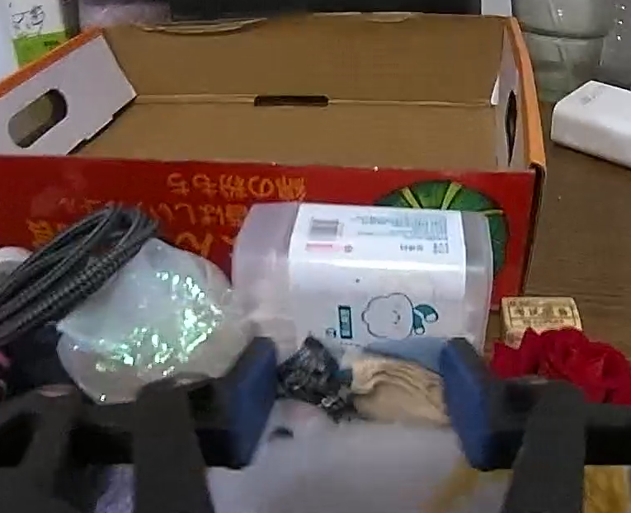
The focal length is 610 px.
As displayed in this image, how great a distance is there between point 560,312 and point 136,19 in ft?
1.564

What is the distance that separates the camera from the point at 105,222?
0.217 meters

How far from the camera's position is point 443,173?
21.5 centimetres

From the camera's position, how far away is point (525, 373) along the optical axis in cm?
18.9

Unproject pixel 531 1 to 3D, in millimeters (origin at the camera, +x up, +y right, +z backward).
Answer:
(185, 156, -399)

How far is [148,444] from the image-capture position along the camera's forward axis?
0.255 feet

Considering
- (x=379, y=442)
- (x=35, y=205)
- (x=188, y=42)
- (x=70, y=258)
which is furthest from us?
(x=188, y=42)

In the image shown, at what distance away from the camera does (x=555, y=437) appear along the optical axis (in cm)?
7.7

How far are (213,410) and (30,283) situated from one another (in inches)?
5.25

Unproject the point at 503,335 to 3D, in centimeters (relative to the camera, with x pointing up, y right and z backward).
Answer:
(-3.2, 7.5, -23.7)

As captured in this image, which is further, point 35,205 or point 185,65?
point 185,65

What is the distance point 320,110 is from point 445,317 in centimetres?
28.3

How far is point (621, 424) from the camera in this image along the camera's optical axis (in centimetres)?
8.3

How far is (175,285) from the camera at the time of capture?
189 millimetres

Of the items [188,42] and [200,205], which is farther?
[188,42]

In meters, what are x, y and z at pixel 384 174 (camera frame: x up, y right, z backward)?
(0.030, 0.025, -0.220)

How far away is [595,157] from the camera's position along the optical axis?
36.0 centimetres

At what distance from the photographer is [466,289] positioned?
0.640ft

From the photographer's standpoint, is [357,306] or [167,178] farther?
[167,178]

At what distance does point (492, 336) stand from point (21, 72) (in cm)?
33.8

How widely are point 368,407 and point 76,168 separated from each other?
175mm

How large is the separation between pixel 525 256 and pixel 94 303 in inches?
6.26

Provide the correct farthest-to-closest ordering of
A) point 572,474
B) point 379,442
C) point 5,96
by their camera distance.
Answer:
point 5,96 → point 379,442 → point 572,474
